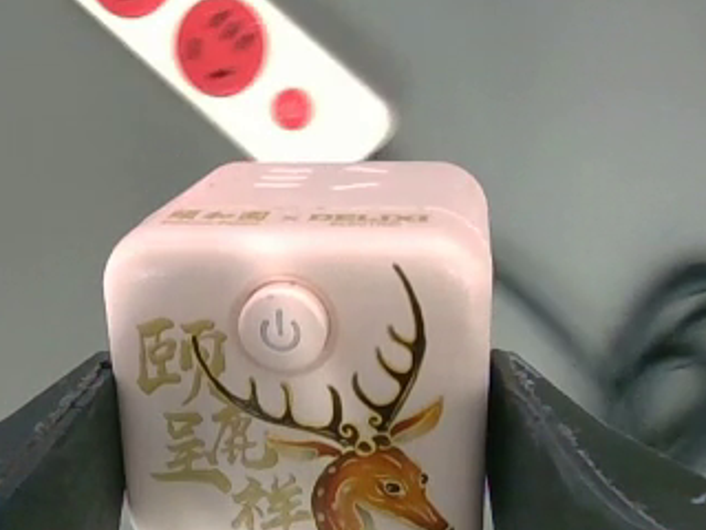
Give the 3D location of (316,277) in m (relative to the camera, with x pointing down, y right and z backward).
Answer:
(0.002, -0.005, -0.117)

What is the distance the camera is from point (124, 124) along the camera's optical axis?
1.149 feet

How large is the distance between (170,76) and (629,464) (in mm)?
257

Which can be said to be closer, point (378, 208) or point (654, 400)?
point (378, 208)

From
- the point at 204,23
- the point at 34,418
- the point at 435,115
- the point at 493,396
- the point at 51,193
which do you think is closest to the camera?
the point at 34,418

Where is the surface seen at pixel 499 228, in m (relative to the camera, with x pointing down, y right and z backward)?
(-0.014, 0.057, -0.340)

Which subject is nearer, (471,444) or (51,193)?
(471,444)

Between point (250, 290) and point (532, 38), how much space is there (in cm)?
23.9

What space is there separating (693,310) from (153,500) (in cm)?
24.8

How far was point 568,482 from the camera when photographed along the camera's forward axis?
0.322ft

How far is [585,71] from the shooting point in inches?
12.81

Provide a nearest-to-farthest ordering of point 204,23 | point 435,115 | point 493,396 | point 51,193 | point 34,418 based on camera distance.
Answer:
point 34,418 → point 493,396 → point 204,23 → point 435,115 → point 51,193

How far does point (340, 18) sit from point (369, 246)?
235 millimetres

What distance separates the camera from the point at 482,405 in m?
0.124

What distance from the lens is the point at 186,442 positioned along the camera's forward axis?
124mm

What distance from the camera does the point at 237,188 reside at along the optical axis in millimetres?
142

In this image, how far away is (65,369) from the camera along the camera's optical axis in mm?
373

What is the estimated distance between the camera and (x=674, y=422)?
326 millimetres

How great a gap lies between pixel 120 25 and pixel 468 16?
13.0 centimetres

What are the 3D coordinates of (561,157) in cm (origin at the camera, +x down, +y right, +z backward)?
(-4.1, 7.9, -33.2)

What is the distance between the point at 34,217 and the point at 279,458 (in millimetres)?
274

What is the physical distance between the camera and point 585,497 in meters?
0.092

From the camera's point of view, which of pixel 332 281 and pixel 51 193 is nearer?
pixel 332 281
